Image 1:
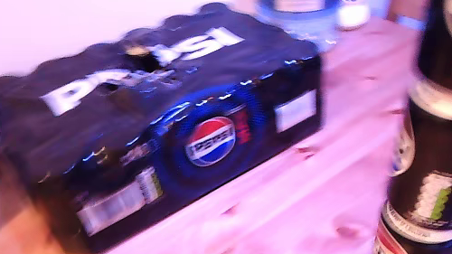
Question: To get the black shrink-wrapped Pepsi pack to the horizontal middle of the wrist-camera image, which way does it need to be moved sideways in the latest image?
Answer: right

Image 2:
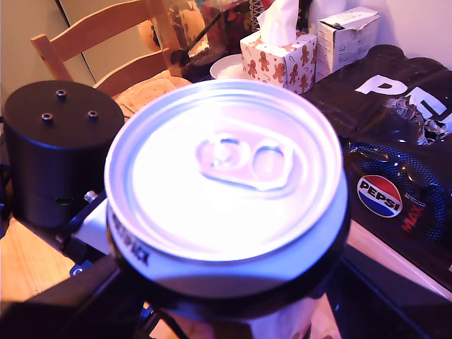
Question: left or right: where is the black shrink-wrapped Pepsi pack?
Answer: right

